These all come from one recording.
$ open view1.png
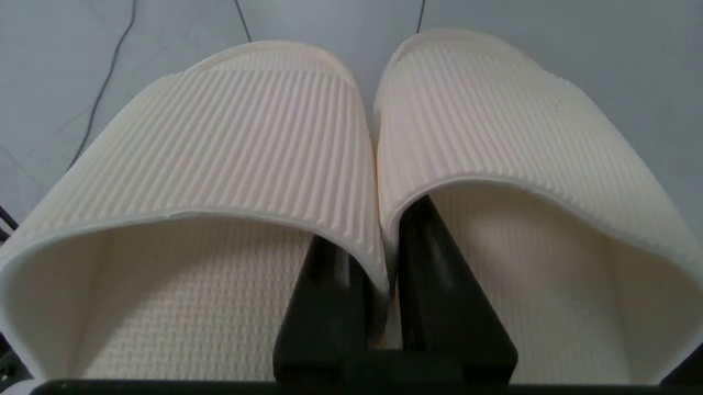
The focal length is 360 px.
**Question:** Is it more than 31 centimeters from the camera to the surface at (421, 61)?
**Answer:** No

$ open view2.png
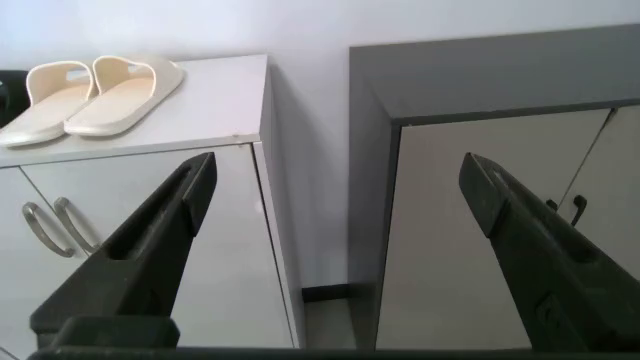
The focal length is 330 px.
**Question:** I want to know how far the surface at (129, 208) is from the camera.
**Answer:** 40.6 centimeters

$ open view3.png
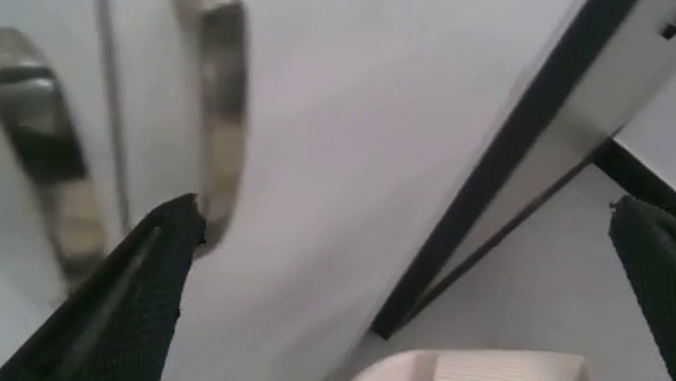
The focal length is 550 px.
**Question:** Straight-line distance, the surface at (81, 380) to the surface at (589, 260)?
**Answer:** 98.7 centimeters

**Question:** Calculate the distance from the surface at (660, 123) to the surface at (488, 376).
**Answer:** 82.3 centimeters

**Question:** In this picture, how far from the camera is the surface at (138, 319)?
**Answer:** 9.4 centimeters

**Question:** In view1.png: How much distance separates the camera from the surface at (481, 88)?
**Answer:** 12.2 centimeters

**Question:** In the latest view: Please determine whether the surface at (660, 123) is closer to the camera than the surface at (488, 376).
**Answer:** No

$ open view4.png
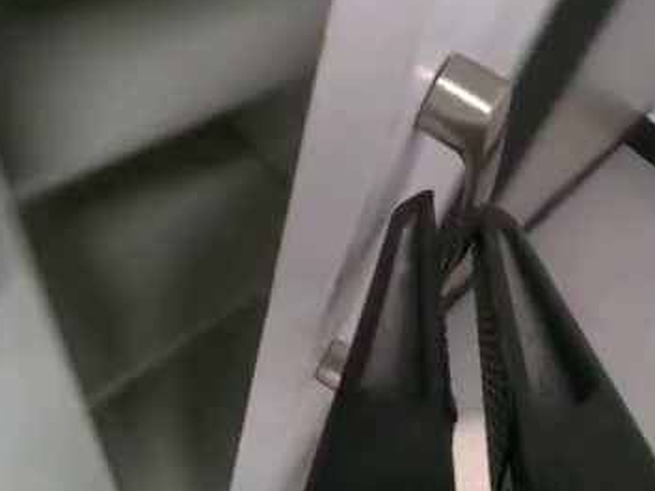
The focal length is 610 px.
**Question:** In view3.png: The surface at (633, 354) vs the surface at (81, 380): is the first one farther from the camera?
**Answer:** Yes

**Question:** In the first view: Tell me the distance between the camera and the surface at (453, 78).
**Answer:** 12.7 centimeters

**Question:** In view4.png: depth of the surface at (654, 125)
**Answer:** 89.6 centimeters

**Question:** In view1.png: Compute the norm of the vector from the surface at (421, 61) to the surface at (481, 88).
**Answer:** 2.9 centimeters

